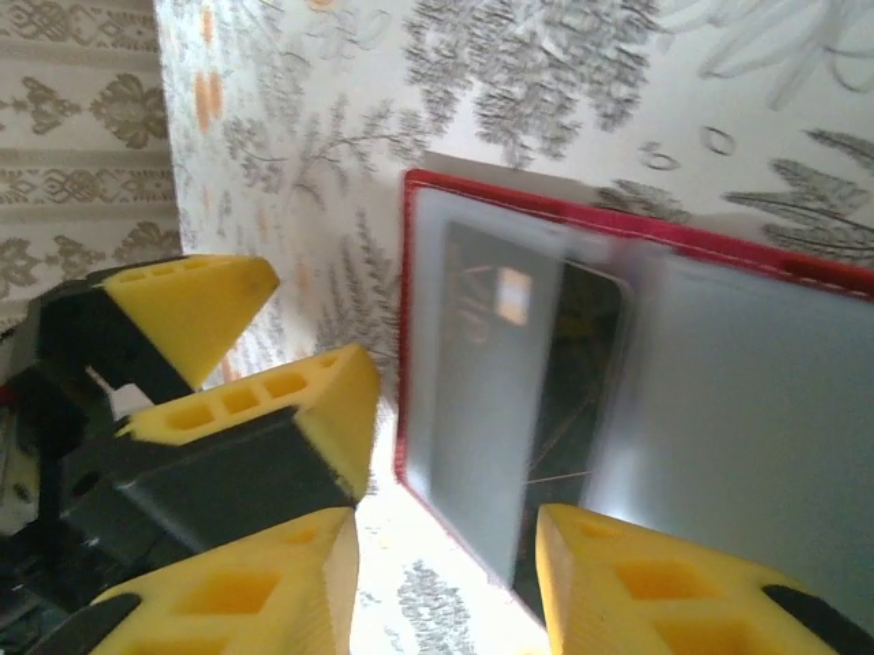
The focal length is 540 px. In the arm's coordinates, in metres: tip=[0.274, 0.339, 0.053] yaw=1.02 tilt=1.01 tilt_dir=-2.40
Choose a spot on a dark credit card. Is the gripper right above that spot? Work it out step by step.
Dark credit card: pixel (508, 408)
Going straight down, the gripper lands at: (583, 477)
Error right in the picture: about -0.023 m
Error up in the picture: about 0.008 m
Picture right, in the arm's axes = (cos(yaw), sin(yaw)) = (cos(1.02), sin(1.02)) = (0.523, 0.852)
Picture up, in the arm's axes = (-sin(yaw), cos(yaw)) = (-0.852, 0.523)
Move = error right * picture right + error up * picture up = -0.023 * (0.523, 0.852) + 0.008 * (-0.852, 0.523) = (-0.019, -0.015) m
New position = tip + move = (0.274, 0.339) + (-0.019, -0.015) = (0.255, 0.324) m
Distance to move = sqrt((-0.019)^2 + (-0.015)^2) = 0.024 m
Lined up (within 0.02 m)? 0.024 >= 0.02, so no
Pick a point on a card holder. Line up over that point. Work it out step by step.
Card holder: pixel (765, 259)
Going straight down, the gripper lands at: (583, 477)
Error right in the picture: about 0.030 m
Error up in the picture: about 0.047 m
Picture right, in the arm's axes = (cos(yaw), sin(yaw)) = (cos(1.02), sin(1.02)) = (0.523, 0.852)
Picture up, in the arm's axes = (-sin(yaw), cos(yaw)) = (-0.852, 0.523)
Move = error right * picture right + error up * picture up = 0.030 * (0.523, 0.852) + 0.047 * (-0.852, 0.523) = (-0.024, 0.050) m
New position = tip + move = (0.274, 0.339) + (-0.024, 0.050) = (0.250, 0.389) m
Distance to move = sqrt((-0.024)^2 + 0.050^2) = 0.055 m
Lined up already (within 0.02 m)? 0.055 >= 0.02, so no
